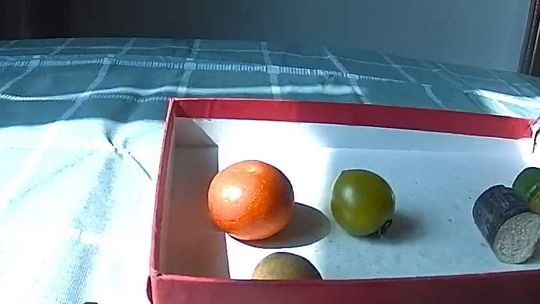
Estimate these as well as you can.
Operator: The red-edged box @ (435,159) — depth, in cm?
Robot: roughly 34.3 centimeters
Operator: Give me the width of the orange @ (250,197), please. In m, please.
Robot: roughly 0.042 meters
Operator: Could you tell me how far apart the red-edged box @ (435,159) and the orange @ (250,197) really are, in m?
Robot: roughly 0.183 meters
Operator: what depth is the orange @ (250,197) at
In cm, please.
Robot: roughly 22.5 centimeters
